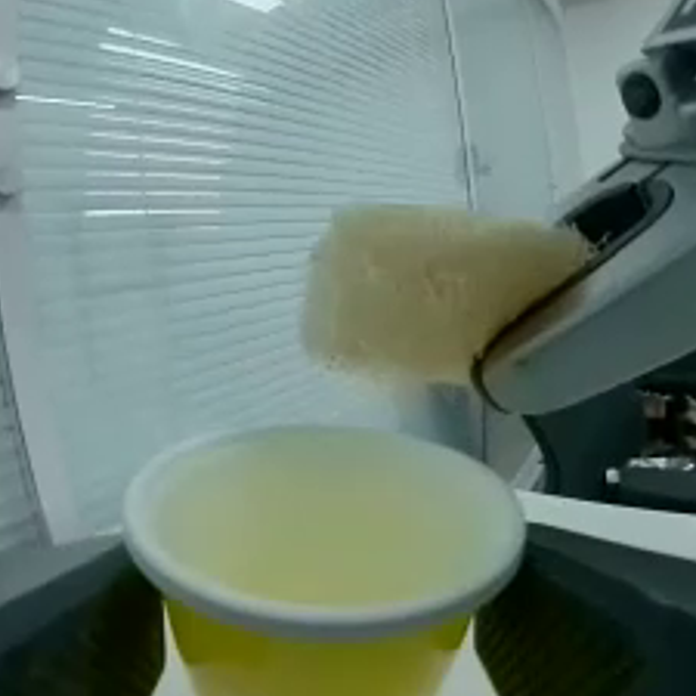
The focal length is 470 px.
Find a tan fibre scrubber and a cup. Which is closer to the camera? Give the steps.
Tan fibre scrubber: at (412, 289), depth ≈ 11.4 cm
Cup: at (323, 629), depth ≈ 6.4 cm
Comparison: 6.4 < 11.4
Answer: cup
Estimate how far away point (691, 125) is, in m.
0.117
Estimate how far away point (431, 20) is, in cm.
105.4
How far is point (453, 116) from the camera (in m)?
1.111
